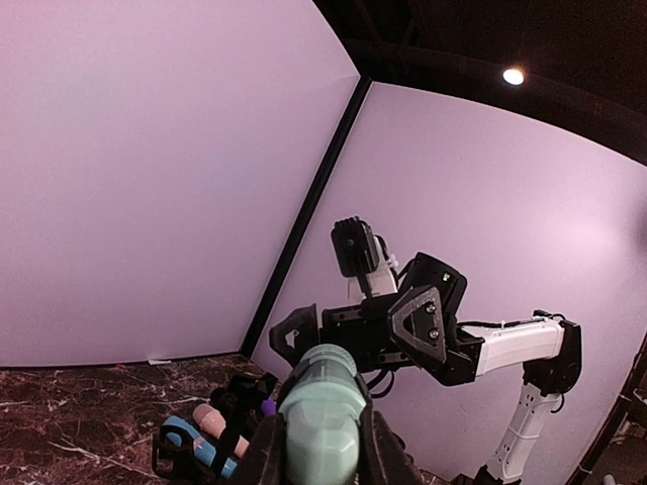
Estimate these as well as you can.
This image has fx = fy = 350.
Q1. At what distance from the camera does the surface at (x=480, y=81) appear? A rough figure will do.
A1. 254cm

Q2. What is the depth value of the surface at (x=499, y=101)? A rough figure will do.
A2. 267cm

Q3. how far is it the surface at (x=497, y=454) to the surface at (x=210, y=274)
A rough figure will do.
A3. 74cm

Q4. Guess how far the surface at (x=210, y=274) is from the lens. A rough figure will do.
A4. 81cm

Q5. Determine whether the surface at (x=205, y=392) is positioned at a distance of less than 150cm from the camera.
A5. yes

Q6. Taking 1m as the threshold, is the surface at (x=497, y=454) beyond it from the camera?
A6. no

